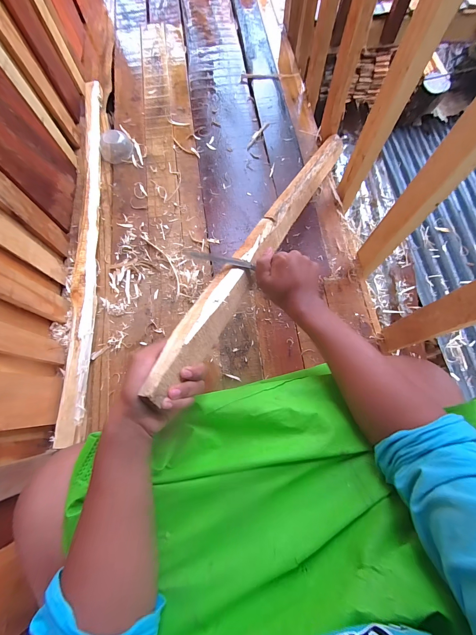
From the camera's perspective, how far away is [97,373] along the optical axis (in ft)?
1.85

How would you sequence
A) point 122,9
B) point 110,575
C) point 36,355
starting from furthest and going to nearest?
point 122,9
point 36,355
point 110,575

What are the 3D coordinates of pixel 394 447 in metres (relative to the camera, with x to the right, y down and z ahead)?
(0.182, 0.151, 0.307)

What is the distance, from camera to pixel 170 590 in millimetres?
303

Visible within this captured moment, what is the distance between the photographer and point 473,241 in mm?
1204

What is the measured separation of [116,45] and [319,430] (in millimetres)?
1331

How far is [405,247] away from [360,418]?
106.4cm

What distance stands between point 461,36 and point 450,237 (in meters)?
0.76

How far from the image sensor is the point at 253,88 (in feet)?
2.72

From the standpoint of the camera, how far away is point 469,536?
0.20m

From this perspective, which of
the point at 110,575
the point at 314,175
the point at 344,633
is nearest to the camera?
the point at 344,633

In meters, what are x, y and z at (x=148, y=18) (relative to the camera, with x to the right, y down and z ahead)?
(-0.327, -1.097, 0.966)

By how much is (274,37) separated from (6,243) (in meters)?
1.14

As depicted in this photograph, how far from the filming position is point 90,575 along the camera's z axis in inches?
10.20

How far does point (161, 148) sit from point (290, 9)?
25.66 inches

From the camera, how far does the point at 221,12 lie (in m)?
0.97

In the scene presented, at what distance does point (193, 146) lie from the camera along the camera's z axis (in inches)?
29.83

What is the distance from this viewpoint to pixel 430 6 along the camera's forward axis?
0.37 meters

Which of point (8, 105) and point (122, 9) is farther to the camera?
point (122, 9)

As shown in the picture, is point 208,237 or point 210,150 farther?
point 210,150

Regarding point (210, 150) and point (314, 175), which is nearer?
point (314, 175)

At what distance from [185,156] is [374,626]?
926 mm

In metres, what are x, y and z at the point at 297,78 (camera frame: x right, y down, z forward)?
(0.194, -0.774, 0.853)
